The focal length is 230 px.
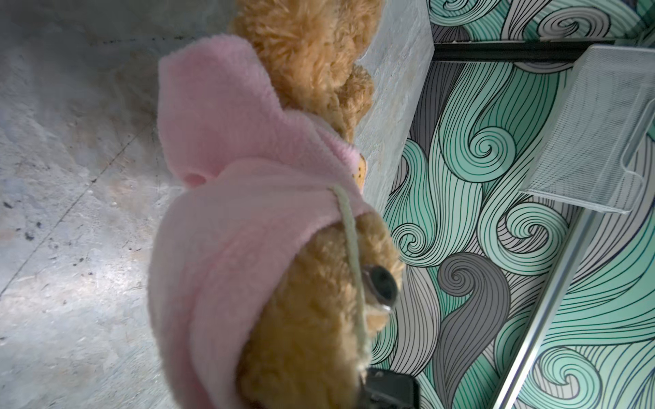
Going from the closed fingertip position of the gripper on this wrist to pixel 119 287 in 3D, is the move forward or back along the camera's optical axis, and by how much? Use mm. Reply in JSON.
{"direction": "forward", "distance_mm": 69}

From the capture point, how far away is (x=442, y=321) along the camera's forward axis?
25.84 inches

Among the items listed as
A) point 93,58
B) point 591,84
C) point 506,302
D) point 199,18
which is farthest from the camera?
point 506,302

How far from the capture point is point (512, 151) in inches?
22.64

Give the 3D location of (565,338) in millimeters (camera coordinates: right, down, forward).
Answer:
(554, 272, 522)

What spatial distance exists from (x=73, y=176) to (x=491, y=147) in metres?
0.757

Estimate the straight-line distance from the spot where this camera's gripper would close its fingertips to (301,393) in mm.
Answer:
34

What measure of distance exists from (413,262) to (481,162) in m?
0.316

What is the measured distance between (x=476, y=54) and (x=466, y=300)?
2.007 feet

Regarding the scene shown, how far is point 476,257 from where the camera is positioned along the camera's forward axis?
0.615 metres

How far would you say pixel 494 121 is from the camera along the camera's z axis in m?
0.592

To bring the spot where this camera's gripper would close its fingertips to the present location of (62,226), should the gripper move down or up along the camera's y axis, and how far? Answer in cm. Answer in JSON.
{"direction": "up", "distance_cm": 4.3}

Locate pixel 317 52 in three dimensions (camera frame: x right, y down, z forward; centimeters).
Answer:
(-0.3, -7.5, 11.6)

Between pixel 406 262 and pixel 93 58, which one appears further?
pixel 406 262

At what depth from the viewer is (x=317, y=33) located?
0.112m

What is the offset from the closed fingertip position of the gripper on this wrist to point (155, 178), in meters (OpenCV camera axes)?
(-0.117, -0.072, 0.068)

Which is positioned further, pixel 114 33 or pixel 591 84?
pixel 591 84

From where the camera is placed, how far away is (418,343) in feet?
2.263

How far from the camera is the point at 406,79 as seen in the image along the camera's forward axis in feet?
1.635

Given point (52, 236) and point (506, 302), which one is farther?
point (506, 302)

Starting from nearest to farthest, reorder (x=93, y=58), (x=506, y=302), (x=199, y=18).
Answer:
(x=93, y=58) → (x=199, y=18) → (x=506, y=302)

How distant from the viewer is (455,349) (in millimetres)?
639

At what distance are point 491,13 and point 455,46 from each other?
0.370 ft

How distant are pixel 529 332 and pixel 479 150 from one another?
1.405 feet

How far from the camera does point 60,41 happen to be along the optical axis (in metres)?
0.111

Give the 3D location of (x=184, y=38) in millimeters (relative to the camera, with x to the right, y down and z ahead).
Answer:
(-91, -106, 151)

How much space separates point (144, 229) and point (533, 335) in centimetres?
76.7
